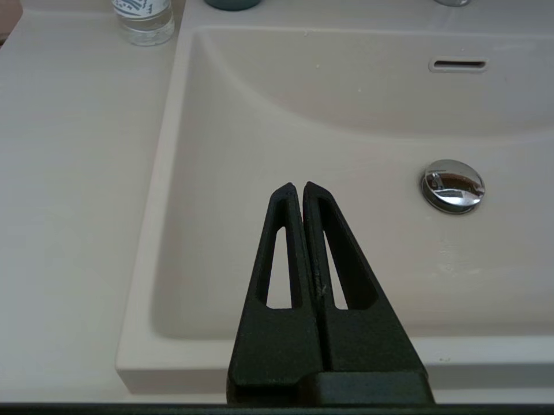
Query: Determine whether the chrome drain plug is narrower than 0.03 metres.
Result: No.
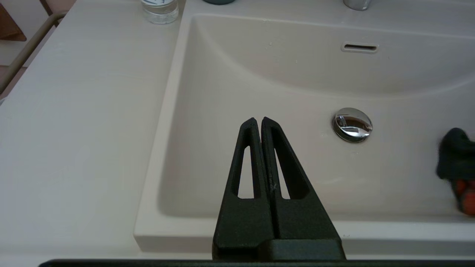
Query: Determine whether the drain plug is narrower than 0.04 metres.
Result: No.
